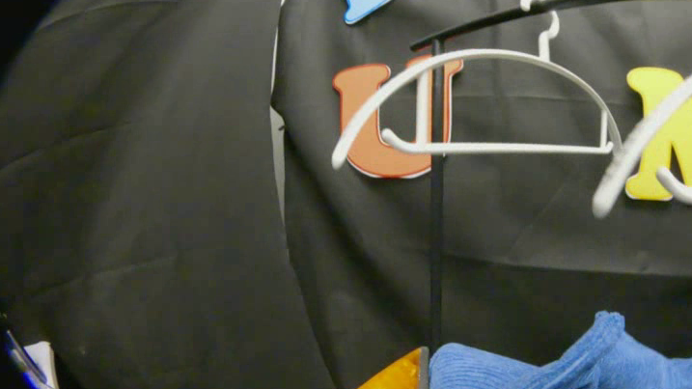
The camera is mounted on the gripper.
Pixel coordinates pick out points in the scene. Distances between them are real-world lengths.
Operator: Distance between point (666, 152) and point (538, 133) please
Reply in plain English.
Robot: About 25.1 centimetres, straight-line.
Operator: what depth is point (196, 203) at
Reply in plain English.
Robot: Roughly 61.6 centimetres from the viewpoint.
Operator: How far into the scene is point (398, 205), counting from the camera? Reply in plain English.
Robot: That's 62.6 centimetres.
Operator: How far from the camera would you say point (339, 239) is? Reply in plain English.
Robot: Point (339, 239) sits about 74.2 centimetres away.
